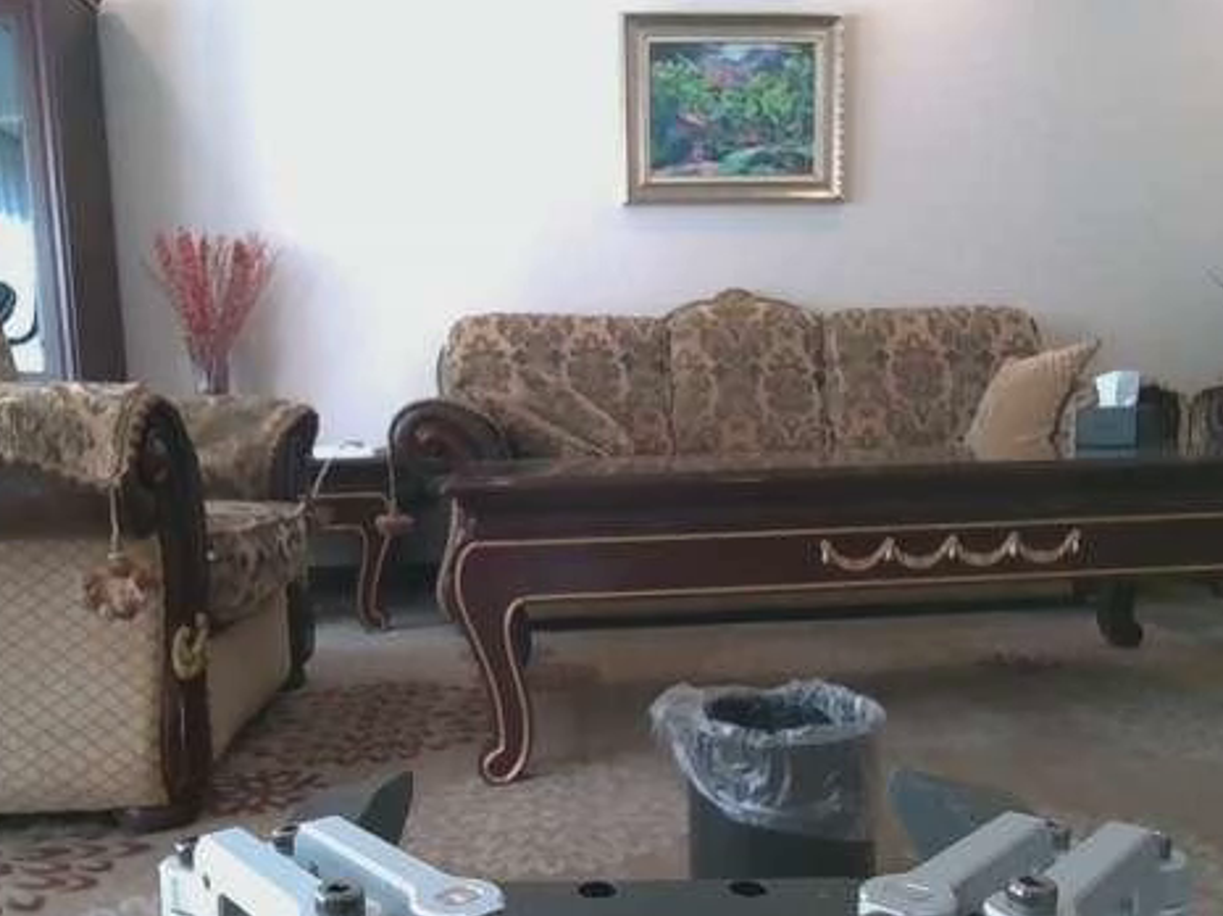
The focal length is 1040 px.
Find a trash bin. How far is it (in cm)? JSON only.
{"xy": [777, 762], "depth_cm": 109.2}
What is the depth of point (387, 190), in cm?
368.0
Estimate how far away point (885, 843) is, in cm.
140.6
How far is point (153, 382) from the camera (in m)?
3.564
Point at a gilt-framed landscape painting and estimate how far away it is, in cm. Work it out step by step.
Pixel: (735, 93)
Edge pixels: (627, 107), (840, 107)
Span in the image = 840 - 627 = 213 px
Physical span ≈ 77.5 cm
Distance from the camera = focal length * physical span / span in the image = 1040 * 77.5 / 213 = 378.4 cm
